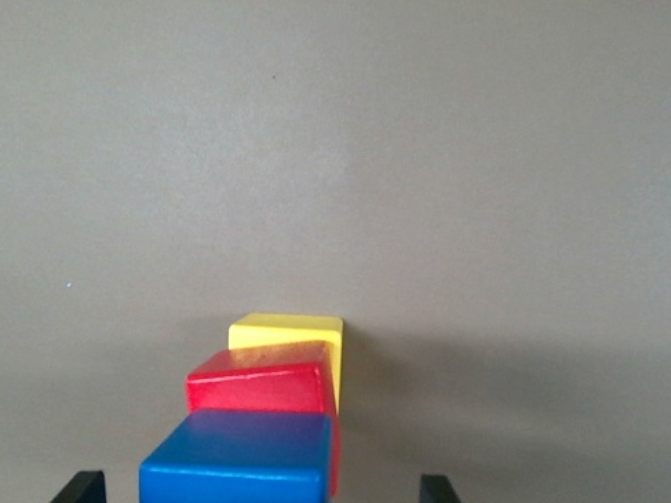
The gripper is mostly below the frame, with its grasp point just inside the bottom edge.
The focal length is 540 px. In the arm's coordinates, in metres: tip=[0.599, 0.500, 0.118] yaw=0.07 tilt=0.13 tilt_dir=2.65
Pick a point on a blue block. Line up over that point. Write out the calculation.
Blue block: at (234, 485)
Spot straight below the gripper: (268, 488)
Error right in the image: about -0.005 m
Error up in the image: about 0.011 m
Image right, in the arm's axes = (cos(yaw), sin(yaw)) = (cos(0.07), sin(0.07)) = (0.998, 0.070)
Image up, in the arm's axes = (-sin(yaw), cos(yaw)) = (-0.070, 0.998)
Move = error right * image right + error up * image up = -0.005 * (0.998, 0.070) + 0.011 * (-0.070, 0.998) = (-0.006, 0.011) m
Goal = tip + move = (0.599, 0.500) + (-0.006, 0.011) = (0.593, 0.511) m
Length of the move = sqrt((-0.006)^2 + 0.011^2) = 0.013 m
Lined up before the move (within 0.02 m)? 0.013 < 0.02, so yes
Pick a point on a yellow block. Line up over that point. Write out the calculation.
Yellow block: at (259, 330)
Spot straight below the gripper: (268, 488)
Error right in the image: about -0.015 m
Error up in the image: about 0.042 m
Image right, in the arm's axes = (cos(yaw), sin(yaw)) = (cos(0.07), sin(0.07)) = (0.998, 0.070)
Image up, in the arm's axes = (-sin(yaw), cos(yaw)) = (-0.070, 0.998)
Move = error right * image right + error up * image up = -0.015 * (0.998, 0.070) + 0.042 * (-0.070, 0.998) = (-0.018, 0.041) m
Goal = tip + move = (0.599, 0.500) + (-0.018, 0.041) = (0.581, 0.541) m
Length of the move = sqrt((-0.018)^2 + 0.041^2) = 0.045 m
Lined up before the move (within 0.02 m)? 0.045 >= 0.02, so no
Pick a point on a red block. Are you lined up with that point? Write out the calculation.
Red block: at (270, 378)
Spot straight below the gripper: (268, 488)
Error right in the image: about -0.003 m
Error up in the image: about 0.030 m
Image right, in the arm's axes = (cos(yaw), sin(yaw)) = (cos(0.07), sin(0.07)) = (0.998, 0.070)
Image up, in the arm's axes = (-sin(yaw), cos(yaw)) = (-0.070, 0.998)
Move = error right * image right + error up * image up = -0.003 * (0.998, 0.070) + 0.030 * (-0.070, 0.998) = (-0.005, 0.030) m
Goal = tip + move = (0.599, 0.500) + (-0.005, 0.030) = (0.594, 0.530) m
Length of the move = sqrt((-0.005)^2 + 0.030^2) = 0.030 m
Lined up (within 0.02 m)? 0.030 >= 0.02, so no
